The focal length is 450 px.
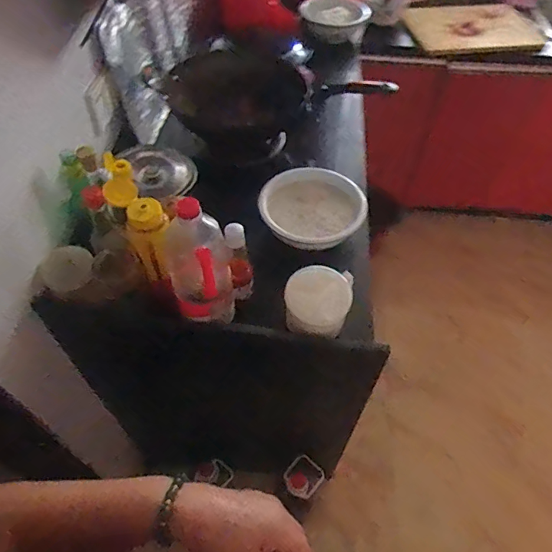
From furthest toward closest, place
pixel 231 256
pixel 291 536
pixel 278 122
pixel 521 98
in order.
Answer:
pixel 521 98, pixel 278 122, pixel 231 256, pixel 291 536

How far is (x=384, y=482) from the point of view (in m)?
1.461

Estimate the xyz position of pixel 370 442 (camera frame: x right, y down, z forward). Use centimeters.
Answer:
(33.1, 58.1, 154.9)

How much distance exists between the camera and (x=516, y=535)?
1.423 metres

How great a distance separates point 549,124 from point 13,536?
217.6 cm

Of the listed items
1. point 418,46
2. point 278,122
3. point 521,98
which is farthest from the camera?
point 521,98

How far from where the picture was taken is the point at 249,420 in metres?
1.173

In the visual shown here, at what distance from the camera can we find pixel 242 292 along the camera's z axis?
2.764ft

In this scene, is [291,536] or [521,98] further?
[521,98]

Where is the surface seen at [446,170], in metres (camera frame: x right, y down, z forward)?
(0.754, -0.464, 1.985)

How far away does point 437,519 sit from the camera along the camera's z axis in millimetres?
1379

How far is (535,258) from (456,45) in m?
0.964

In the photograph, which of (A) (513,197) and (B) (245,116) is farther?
(A) (513,197)

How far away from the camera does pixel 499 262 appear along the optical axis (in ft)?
6.617

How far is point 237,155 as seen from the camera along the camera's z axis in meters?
1.155

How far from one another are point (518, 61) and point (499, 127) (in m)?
0.264

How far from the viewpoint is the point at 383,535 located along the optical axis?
4.485 ft

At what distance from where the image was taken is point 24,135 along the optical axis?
0.847 m

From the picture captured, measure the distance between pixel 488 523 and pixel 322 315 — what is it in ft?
3.883

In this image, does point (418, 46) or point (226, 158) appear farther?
point (418, 46)

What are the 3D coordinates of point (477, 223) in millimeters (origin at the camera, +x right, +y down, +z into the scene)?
(929, -239, 2058)

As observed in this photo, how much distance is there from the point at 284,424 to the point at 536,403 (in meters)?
1.166

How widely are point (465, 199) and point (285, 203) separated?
141.2 cm
